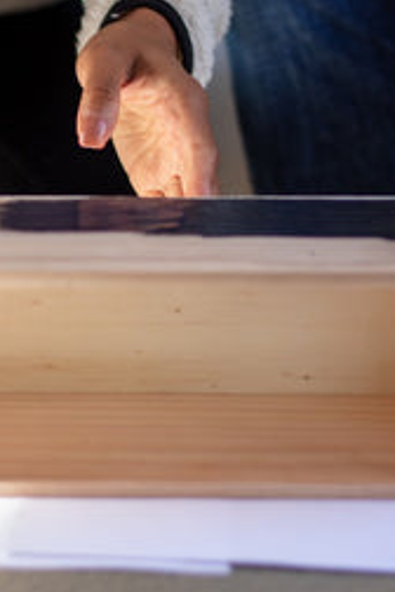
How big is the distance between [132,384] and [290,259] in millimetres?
154

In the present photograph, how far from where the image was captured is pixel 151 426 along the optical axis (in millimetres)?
816

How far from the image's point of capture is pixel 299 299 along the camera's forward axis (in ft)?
2.70

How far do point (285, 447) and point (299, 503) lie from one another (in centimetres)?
4

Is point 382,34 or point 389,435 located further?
point 382,34

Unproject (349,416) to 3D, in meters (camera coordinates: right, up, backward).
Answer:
(0.09, -0.07, -0.83)

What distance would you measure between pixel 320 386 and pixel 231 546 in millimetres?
147

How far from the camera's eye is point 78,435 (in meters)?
0.80

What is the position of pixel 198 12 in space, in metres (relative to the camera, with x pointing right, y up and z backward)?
(0.00, 0.23, -1.11)

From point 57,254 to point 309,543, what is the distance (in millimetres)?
198

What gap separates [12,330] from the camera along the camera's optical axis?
820 millimetres

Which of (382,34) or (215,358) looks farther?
(382,34)

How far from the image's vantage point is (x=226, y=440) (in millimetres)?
806

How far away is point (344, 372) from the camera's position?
0.84 m

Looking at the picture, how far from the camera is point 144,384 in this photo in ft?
2.75

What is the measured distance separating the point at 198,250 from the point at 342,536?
167 mm

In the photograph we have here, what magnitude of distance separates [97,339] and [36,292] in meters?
0.05

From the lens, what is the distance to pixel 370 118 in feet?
4.34

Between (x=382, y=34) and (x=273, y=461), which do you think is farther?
(x=382, y=34)

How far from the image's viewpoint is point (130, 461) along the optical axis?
2.57ft

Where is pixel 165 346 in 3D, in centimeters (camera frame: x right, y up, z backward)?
(-2, -3, -83)
